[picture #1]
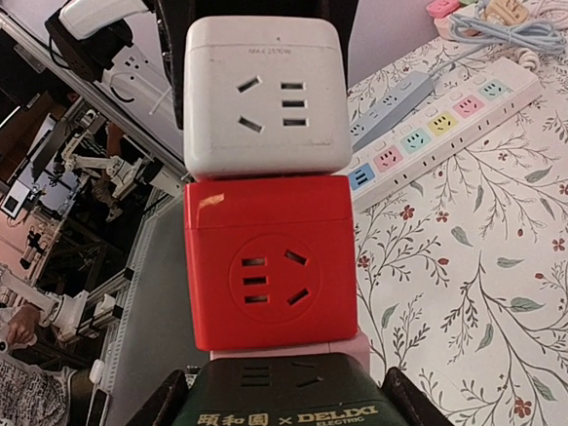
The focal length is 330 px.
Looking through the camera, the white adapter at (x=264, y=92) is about four inches away.
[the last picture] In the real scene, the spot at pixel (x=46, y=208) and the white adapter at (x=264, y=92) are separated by one hundred forty-two inches, point to point.
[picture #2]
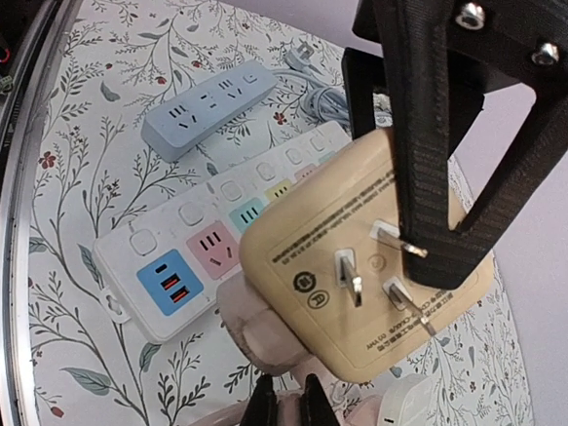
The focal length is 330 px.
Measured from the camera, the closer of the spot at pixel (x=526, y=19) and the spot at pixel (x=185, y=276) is the spot at pixel (x=526, y=19).
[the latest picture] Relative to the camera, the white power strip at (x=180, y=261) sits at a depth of eight inches.
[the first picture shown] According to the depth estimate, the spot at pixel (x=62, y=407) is twenty-eight inches from the camera.
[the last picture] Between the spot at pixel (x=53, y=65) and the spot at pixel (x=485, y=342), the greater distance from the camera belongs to the spot at pixel (x=485, y=342).
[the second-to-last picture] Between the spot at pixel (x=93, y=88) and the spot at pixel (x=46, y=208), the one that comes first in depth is the spot at pixel (x=93, y=88).
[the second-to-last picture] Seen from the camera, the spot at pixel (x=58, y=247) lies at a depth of one hundred seventeen inches.
